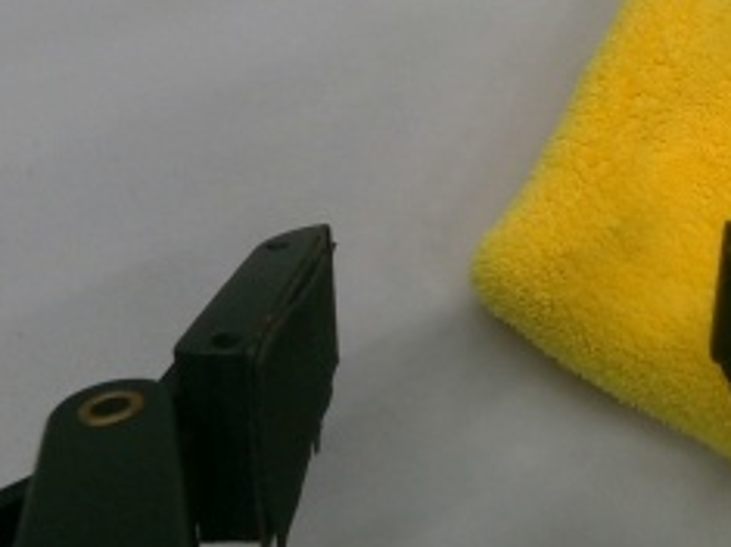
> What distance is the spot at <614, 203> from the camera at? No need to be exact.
0.12 m
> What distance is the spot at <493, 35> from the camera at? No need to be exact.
0.17 m
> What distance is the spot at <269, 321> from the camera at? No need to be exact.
0.07 m
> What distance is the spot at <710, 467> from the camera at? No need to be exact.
0.13 m
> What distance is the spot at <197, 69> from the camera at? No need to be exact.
0.17 m
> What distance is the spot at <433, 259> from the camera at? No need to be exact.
0.15 m
